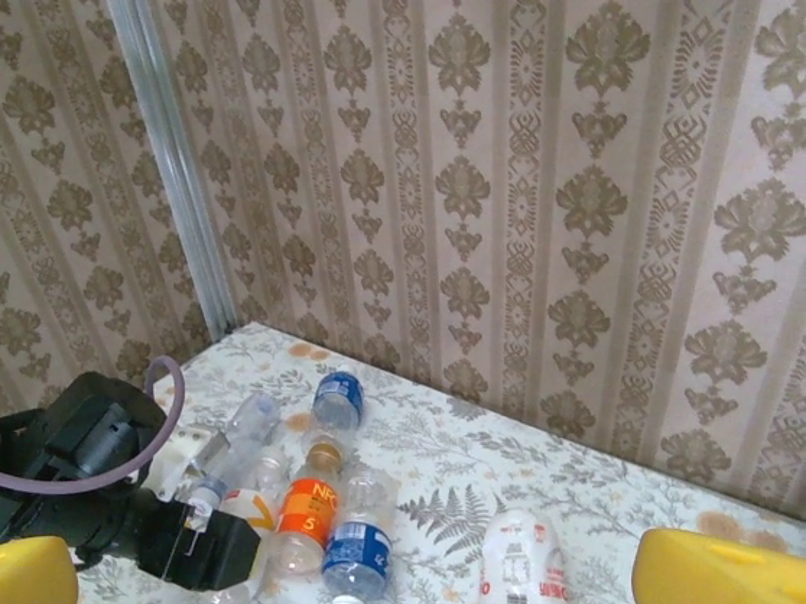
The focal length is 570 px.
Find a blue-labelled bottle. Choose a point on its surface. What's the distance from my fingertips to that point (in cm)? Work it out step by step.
Where the fingertips would meet: at (355, 561), depth ≈ 9.3 cm
Blue-labelled bottle: at (354, 571), depth ≈ 52.2 cm
Ahead = object depth - fingertip depth = 52.2 - 9.3 = 42.9 cm
Right of the fingertips ≈ 0.5 cm
Down from the fingertips ≈ 17.3 cm
Total distance = √(ahead² + right² + down²) = √(42.9² + 0.5² + 17.3²) = 46.3 cm
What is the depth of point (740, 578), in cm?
7.1
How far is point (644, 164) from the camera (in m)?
0.504
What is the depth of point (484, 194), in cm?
61.8
